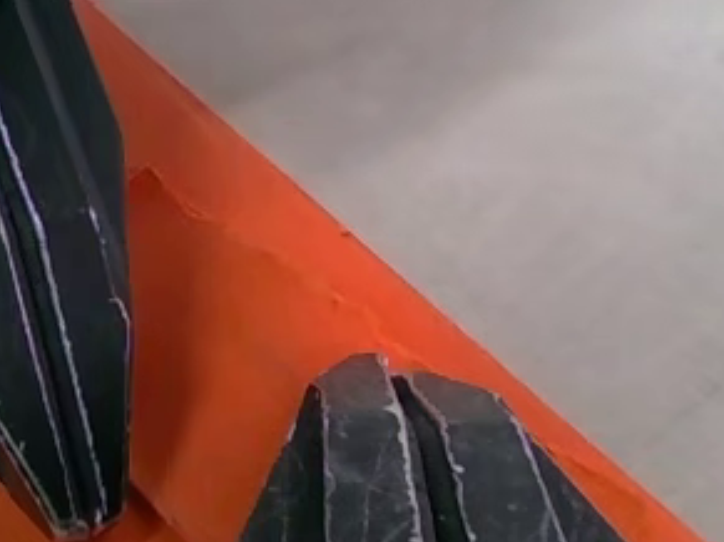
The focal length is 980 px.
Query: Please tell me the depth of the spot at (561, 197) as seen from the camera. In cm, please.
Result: approx. 13.9 centimeters
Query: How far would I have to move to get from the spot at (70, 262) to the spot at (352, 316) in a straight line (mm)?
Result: approx. 39 millimeters
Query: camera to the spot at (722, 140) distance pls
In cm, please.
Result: approx. 15.0 centimeters
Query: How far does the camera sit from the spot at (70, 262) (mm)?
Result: approx. 93 millimeters
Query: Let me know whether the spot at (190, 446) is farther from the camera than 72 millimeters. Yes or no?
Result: yes
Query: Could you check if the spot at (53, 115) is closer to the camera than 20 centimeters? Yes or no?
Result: yes
